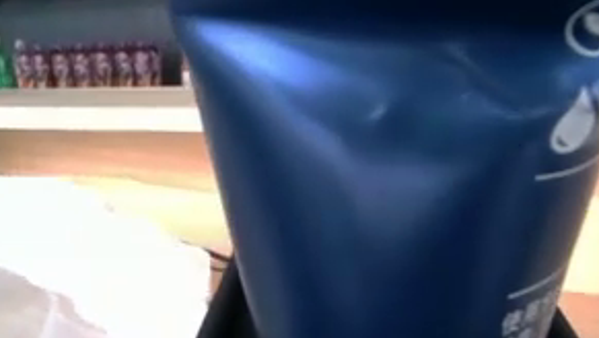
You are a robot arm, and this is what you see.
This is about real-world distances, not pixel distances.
Pixel (x=202, y=184) and pixel (x=42, y=151) are 8 inches apart.
Pixel (x=81, y=15) sits 89 inches from the camera.
The camera is separated from pixel (x=202, y=184) by 27 inches.
The real-world distance between pixel (x=81, y=15) and pixel (x=50, y=13) is approximately 5 inches.
